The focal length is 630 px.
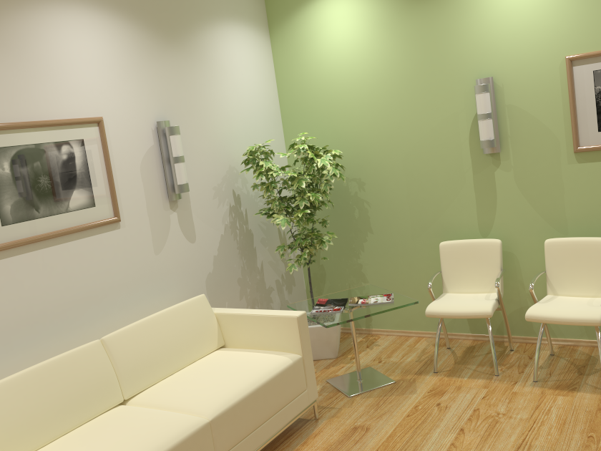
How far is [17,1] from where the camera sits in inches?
145

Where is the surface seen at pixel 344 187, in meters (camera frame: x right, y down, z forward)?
(0.40, -0.34, 5.69)

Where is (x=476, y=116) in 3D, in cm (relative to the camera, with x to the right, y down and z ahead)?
(138, -86, 493)

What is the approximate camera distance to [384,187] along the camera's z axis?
5.48 meters

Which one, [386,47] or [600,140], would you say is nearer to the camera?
[600,140]

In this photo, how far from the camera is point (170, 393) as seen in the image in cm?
372

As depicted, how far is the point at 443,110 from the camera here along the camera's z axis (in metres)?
5.07

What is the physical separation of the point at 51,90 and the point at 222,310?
72.2 inches

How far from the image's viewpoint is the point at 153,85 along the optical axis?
455 cm

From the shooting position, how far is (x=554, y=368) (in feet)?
14.8

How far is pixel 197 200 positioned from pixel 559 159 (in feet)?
8.99

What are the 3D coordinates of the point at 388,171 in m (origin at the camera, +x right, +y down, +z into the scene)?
(0.76, -0.46, 5.43)

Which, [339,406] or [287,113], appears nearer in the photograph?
[339,406]

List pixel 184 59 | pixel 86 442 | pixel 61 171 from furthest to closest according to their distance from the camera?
pixel 184 59
pixel 61 171
pixel 86 442

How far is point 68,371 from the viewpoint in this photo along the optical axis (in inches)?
137

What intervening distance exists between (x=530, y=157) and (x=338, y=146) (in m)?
1.67

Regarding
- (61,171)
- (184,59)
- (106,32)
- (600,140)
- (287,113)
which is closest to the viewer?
(61,171)

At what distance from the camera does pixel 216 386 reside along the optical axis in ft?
12.2

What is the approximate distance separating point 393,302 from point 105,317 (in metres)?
1.96

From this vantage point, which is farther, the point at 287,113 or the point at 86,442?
the point at 287,113

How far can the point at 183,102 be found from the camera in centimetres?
481

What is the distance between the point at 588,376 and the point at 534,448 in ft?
3.46

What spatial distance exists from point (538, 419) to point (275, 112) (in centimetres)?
341
